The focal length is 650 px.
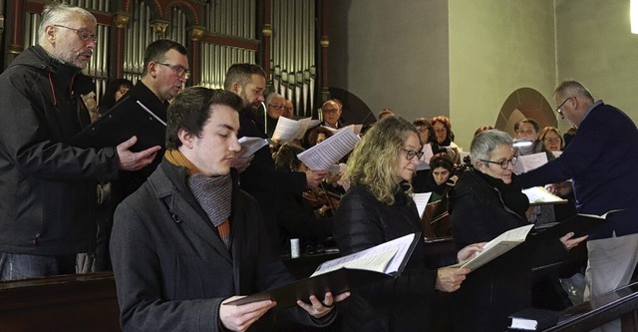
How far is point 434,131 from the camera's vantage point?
18.7 feet

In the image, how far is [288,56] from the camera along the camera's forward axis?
778cm

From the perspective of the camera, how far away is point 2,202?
2.31m

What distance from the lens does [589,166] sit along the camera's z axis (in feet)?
12.7

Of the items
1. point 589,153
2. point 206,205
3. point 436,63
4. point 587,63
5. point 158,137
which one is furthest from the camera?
point 587,63

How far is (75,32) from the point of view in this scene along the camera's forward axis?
2537 millimetres

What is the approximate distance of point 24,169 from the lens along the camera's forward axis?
7.43 ft

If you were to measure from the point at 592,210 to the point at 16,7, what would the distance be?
16.2 feet

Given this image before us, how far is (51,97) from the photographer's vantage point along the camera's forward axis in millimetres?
2465

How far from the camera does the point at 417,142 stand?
254 cm

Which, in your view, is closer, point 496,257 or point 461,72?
point 496,257

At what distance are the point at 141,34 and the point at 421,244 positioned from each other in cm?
495

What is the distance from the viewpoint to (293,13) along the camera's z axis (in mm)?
7906

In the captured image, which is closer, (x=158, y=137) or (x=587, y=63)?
(x=158, y=137)

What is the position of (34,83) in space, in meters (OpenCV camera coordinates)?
(-1.06, -0.31, 2.41)

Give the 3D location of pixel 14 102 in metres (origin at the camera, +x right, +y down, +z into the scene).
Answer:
(-1.09, -0.23, 2.32)

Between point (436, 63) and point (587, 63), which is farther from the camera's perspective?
point (587, 63)

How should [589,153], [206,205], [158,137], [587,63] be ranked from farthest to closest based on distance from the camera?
[587,63], [589,153], [158,137], [206,205]

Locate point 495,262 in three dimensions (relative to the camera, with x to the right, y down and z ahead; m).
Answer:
(0.75, 0.41, 2.76)

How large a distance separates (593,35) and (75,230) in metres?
8.22

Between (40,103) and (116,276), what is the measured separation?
1.10 meters

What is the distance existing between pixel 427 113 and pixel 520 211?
4545 mm

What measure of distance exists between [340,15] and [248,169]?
6.10m
